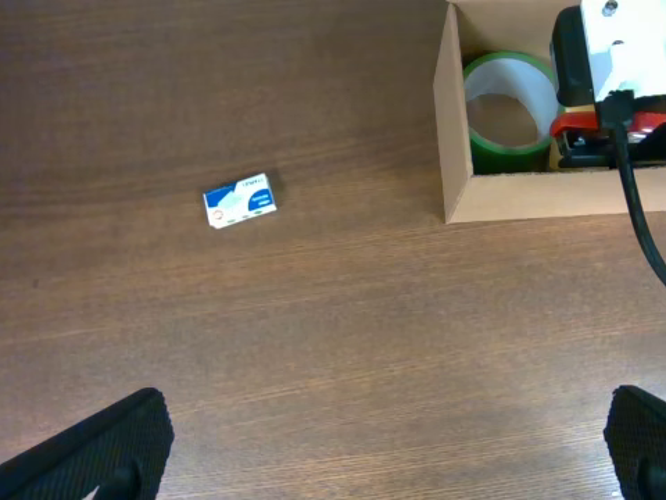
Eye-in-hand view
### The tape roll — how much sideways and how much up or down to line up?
0.092 metres to the right / 0.040 metres up.

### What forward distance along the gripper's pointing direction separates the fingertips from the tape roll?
0.329 metres.

